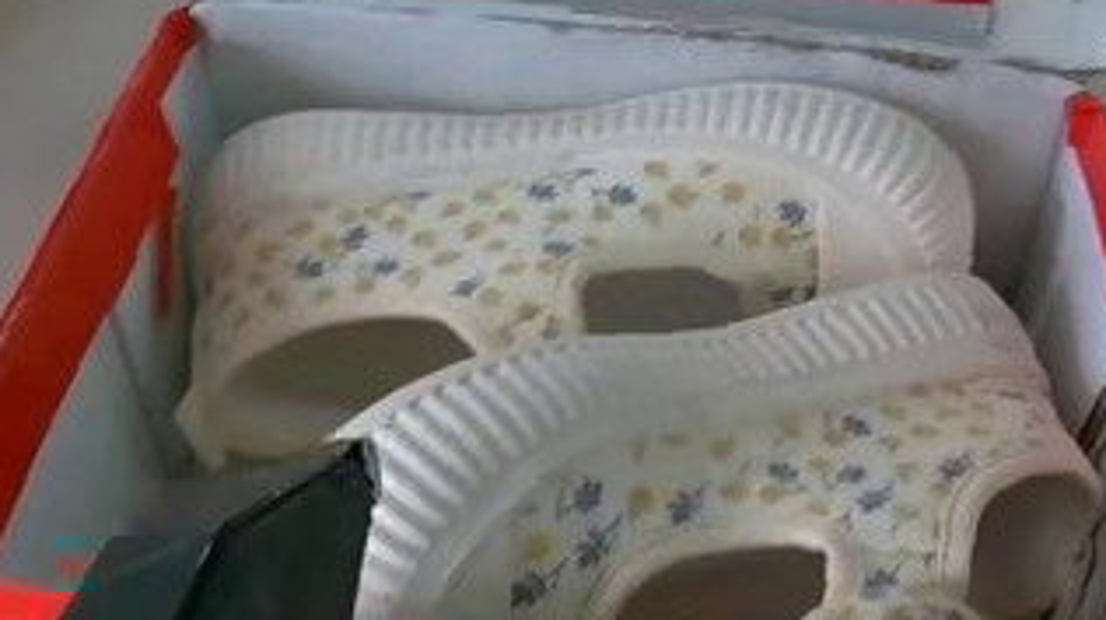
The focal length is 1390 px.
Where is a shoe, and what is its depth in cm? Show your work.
Location: (372, 250)
Endpoints: (197, 309), (906, 114)
Size in the image = √((906 − 197)² + (309 − 114)²) = 735 px
True size ≈ 14.9 cm
Distance from the camera = focal length × true size ÷ size in the image = 1390 × 14.9 ÷ 735 = 28.2 cm
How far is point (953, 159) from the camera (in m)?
0.294
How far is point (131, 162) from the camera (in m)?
0.267
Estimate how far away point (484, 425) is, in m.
0.221
